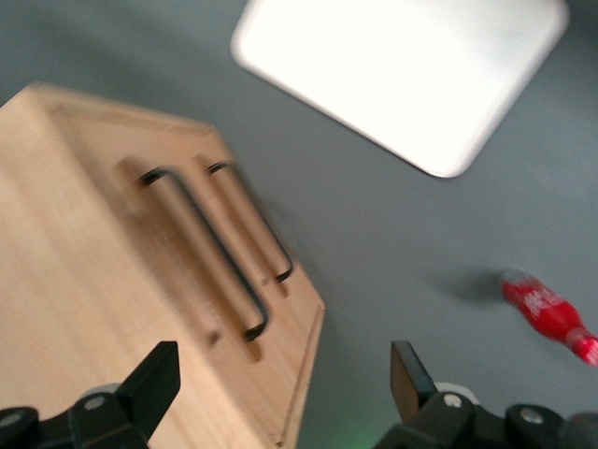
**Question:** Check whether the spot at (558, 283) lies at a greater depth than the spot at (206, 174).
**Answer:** Yes

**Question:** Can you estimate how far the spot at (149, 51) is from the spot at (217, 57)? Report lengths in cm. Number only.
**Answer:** 11.1

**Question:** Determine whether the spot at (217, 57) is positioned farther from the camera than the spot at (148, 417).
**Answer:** Yes

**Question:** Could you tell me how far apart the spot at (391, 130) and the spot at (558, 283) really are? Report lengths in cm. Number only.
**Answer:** 34.3

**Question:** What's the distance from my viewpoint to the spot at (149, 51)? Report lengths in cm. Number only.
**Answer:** 55.9

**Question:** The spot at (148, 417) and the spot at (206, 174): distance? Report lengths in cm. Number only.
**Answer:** 35.7

